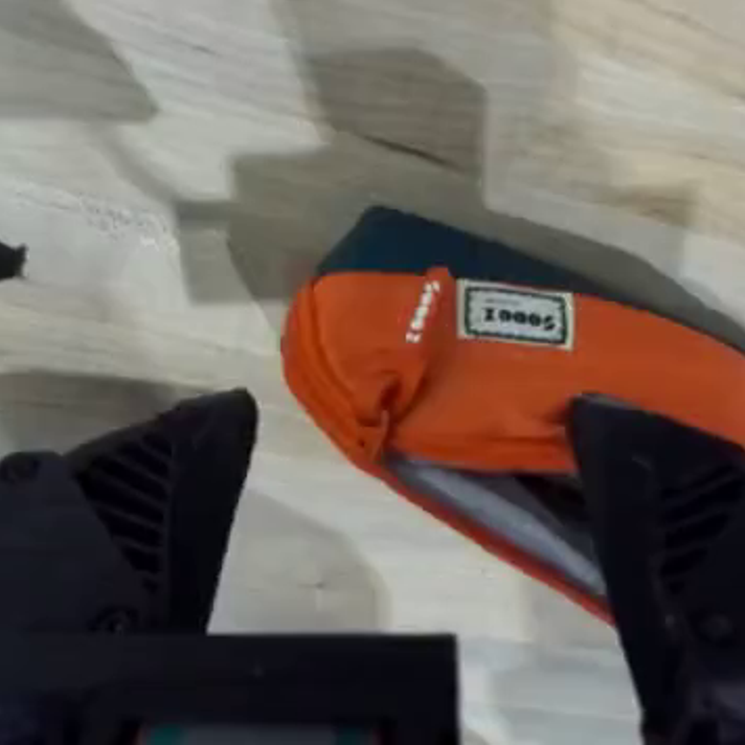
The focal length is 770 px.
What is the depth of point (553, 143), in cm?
25.2
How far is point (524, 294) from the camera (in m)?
0.244
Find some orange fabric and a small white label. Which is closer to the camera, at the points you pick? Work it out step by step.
Orange fabric: pixel (455, 400), depth ~ 21.3 cm
Small white label: pixel (507, 312), depth ~ 23.8 cm
Depths: 21.3 < 23.8
Closer to the camera: orange fabric
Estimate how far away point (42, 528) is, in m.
0.156
